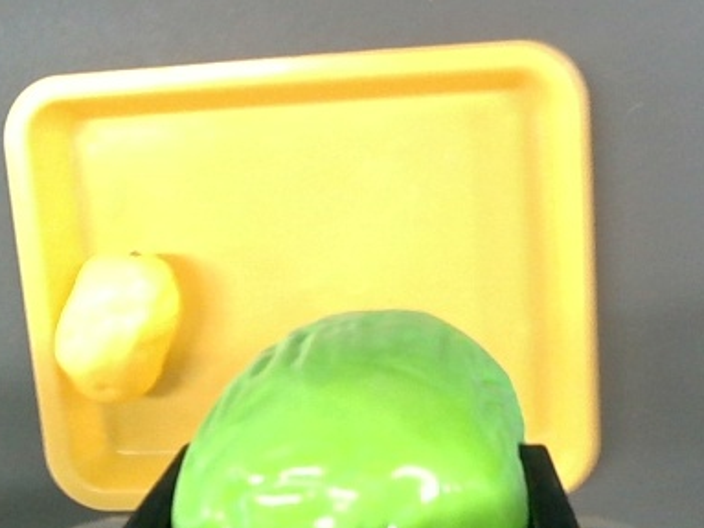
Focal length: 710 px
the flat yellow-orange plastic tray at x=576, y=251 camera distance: 0.390 meters
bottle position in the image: bottle not found
